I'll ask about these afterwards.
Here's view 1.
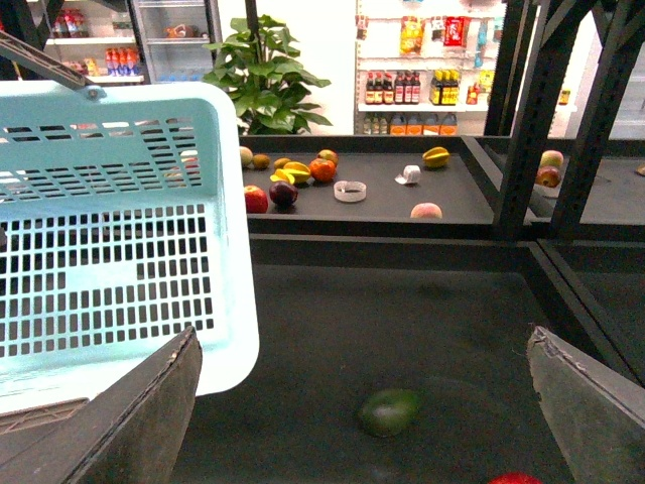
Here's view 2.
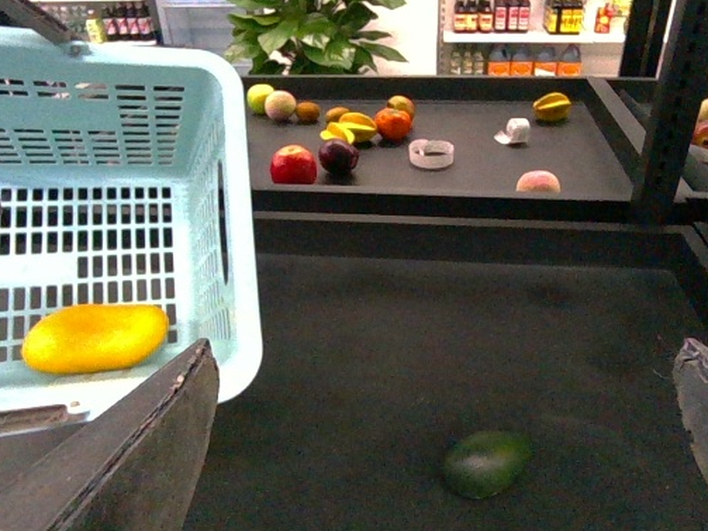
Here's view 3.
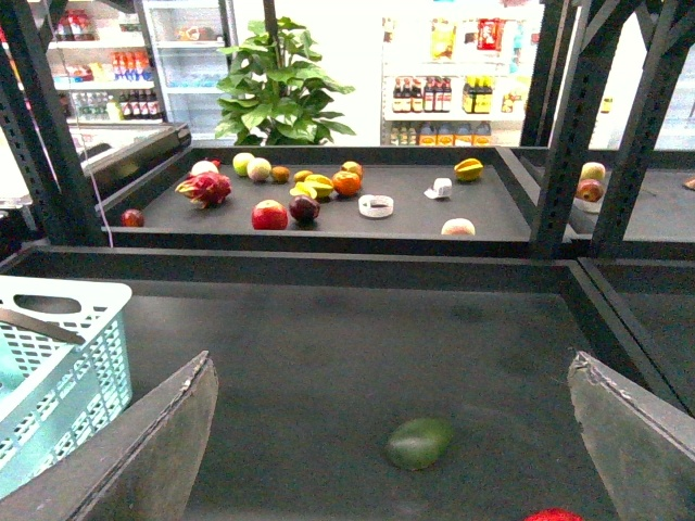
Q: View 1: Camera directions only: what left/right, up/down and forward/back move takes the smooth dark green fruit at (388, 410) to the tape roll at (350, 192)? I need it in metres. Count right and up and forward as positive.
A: [-0.004, +0.389, +0.702]
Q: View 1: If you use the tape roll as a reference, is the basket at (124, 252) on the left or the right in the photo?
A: left
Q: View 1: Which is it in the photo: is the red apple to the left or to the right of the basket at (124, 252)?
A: right
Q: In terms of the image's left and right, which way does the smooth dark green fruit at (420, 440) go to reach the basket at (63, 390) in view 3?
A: left
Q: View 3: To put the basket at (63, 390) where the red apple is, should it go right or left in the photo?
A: right
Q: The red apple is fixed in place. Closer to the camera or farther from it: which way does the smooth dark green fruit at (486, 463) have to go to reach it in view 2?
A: farther
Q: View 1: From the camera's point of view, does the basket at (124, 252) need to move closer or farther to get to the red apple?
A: farther
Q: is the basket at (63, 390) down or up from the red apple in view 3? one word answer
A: down
